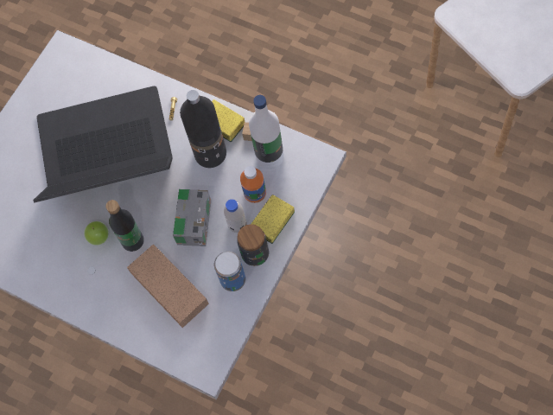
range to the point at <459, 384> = 3.15 meters.
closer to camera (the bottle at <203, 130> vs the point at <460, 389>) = The bottle at <203, 130>.
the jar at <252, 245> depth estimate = 2.30 meters.
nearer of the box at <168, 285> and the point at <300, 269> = The box at <168, 285>.
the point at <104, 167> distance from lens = 2.54 meters.
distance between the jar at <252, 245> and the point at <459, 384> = 1.18 meters.
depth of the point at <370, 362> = 3.20 meters.
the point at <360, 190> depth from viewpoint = 3.45 meters.
